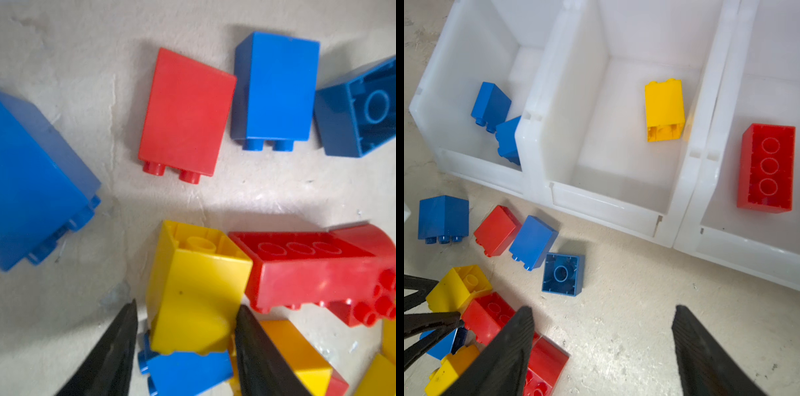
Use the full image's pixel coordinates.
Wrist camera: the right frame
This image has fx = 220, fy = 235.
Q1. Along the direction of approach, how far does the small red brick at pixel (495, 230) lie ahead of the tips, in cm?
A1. Estimated 12.9 cm.

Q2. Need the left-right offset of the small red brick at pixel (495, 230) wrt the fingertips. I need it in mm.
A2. About 108 mm left.

